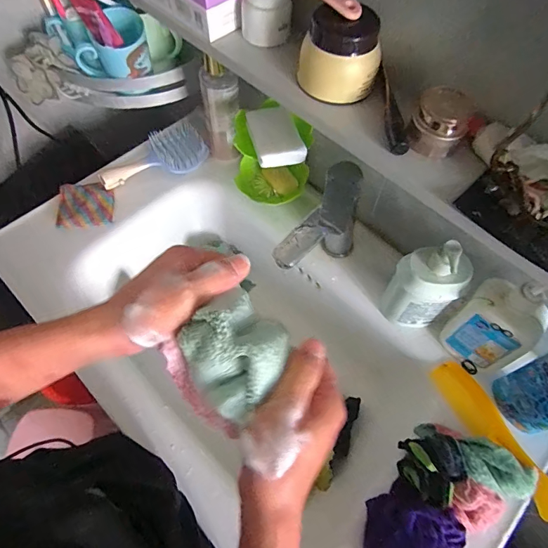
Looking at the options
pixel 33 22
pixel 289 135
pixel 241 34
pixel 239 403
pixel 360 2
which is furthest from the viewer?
pixel 33 22

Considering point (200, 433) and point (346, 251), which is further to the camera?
point (346, 251)

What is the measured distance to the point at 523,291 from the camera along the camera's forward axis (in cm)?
44.5

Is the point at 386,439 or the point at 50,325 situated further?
the point at 386,439

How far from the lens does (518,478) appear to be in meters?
0.43

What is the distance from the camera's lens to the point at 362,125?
40.2 centimetres

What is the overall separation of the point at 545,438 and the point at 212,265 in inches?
18.92

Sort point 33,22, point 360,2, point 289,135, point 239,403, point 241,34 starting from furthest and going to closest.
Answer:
point 33,22 > point 289,135 > point 241,34 > point 360,2 > point 239,403

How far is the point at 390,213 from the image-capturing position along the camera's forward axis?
606 millimetres

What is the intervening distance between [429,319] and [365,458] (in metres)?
0.21

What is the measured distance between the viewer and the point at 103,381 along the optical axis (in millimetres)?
528

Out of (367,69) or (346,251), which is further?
(346,251)

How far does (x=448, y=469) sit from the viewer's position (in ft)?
1.40

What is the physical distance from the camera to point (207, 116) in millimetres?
633

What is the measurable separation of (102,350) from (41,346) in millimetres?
42

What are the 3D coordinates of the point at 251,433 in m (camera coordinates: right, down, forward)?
(-0.016, 0.110, 0.279)

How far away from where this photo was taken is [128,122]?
826 millimetres

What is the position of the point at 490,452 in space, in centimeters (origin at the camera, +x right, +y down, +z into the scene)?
(24.3, 20.0, 45.2)

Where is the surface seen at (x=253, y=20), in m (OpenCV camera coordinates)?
(-0.022, -0.277, 0.439)

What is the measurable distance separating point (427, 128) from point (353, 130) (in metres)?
0.07

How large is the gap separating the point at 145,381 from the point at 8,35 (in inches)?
22.84

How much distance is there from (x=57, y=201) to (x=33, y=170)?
0.20 meters

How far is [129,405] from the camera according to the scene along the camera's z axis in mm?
520
